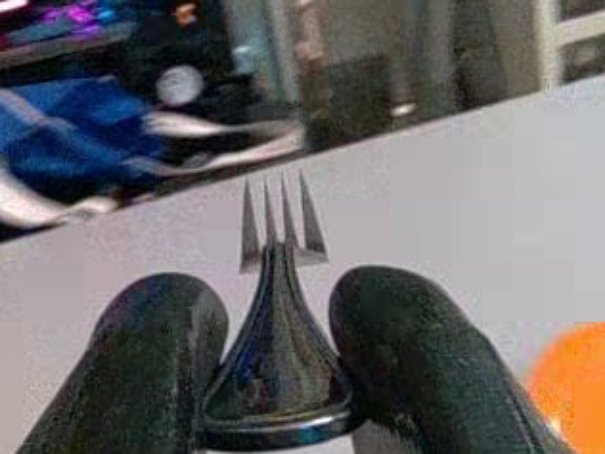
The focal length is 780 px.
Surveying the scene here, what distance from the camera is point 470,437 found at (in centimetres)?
6.7

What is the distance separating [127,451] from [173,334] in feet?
0.060

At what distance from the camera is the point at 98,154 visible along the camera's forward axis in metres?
0.778

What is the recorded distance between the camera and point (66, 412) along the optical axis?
7.0 centimetres

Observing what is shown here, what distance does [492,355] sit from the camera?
79mm

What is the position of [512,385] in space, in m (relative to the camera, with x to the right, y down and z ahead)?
(0.020, 0.015, 0.076)

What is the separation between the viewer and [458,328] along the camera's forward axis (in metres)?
0.083

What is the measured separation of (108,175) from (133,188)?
3.3 cm

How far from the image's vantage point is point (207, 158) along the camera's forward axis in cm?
80.5

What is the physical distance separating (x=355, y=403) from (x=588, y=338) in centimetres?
29.4

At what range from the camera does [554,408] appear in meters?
0.318

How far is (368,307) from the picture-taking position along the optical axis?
9.0cm

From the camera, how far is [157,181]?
30.65 inches

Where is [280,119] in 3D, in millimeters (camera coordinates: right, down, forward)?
(-25, -115, 838)

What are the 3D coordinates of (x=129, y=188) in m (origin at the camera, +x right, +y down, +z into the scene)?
(-0.175, -0.038, 0.766)

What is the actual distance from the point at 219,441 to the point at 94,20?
1.123m
